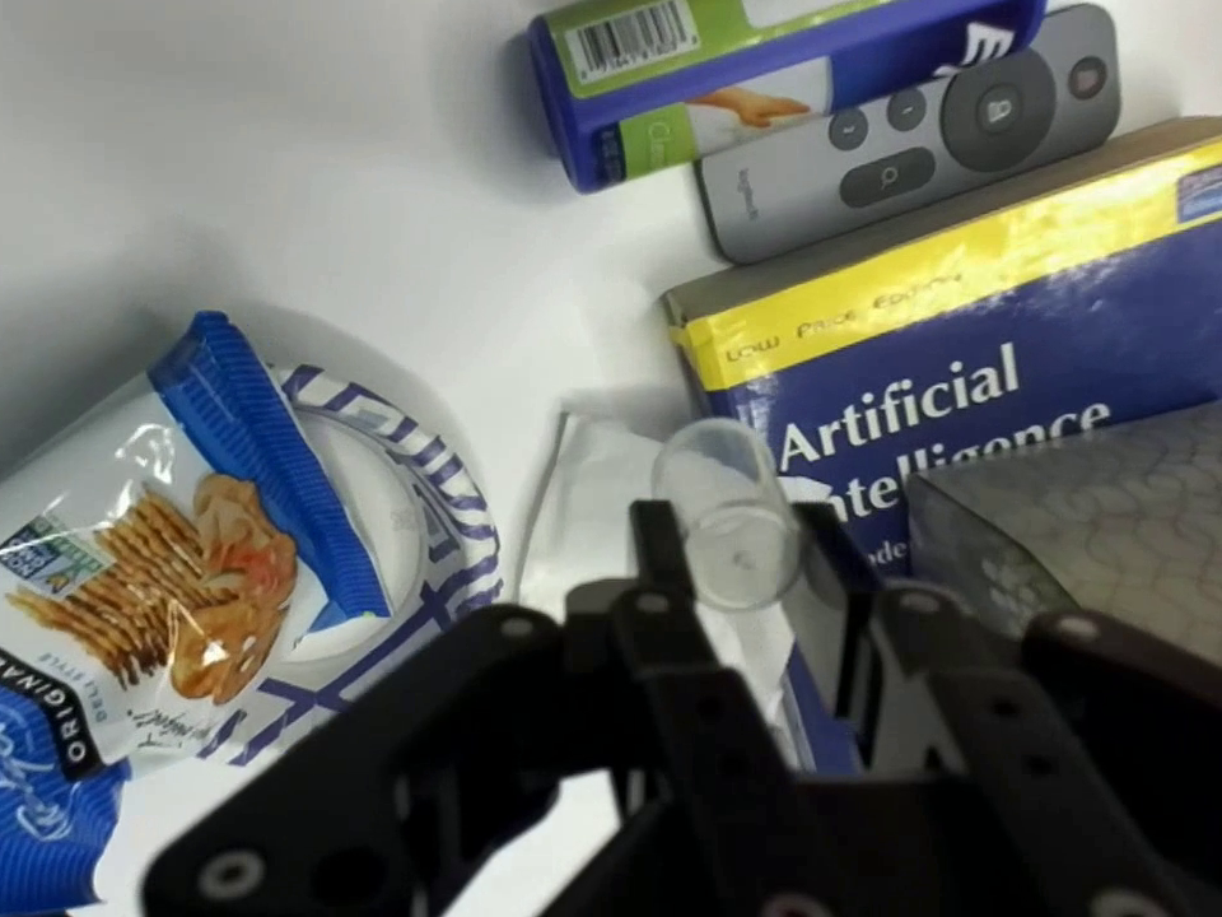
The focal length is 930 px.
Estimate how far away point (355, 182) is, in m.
0.293
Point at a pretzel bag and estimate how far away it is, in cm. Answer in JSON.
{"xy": [40, 653], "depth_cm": 26.8}
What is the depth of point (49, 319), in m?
0.301
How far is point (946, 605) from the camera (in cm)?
12.9
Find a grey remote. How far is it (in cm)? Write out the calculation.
Location: (854, 167)
Opposite edges: (708, 217), (1117, 64)
Size in the image = sqrt((1117 - 708)^2 + (217 - 64)^2) = 437 px
True size: about 13.9 cm
Depth = focal length * true size / size in the image = 930 * 13.9 / 437 = 29.6 cm
